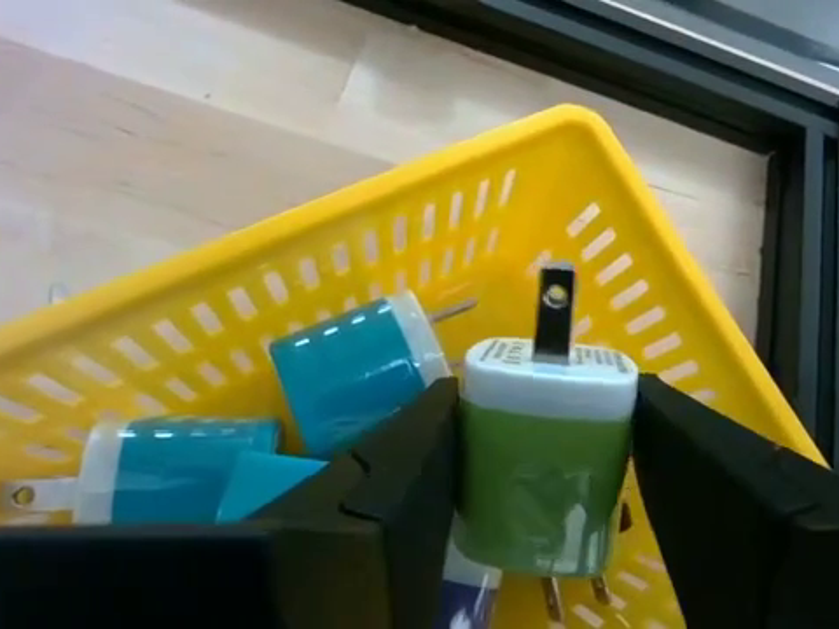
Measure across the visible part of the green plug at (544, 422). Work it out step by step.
Actual size ~ 4.8 cm
Endpoints: (526, 572), (564, 270)
Size in the image = sqrt((564 - 526)**2 + (572 - 270)**2) = 304 px
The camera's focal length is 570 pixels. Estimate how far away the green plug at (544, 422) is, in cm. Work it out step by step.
Depth = focal length * actual size / size in the image = 570 * 4.8 / 304 = 9.0 cm
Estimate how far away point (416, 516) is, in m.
0.07
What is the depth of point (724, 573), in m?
0.07
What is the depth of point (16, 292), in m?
0.14
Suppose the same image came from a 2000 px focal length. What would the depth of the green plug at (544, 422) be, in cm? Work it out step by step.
Depth = focal length * actual size / size in the image = 2000 * 4.8 / 304 = 31.6 cm
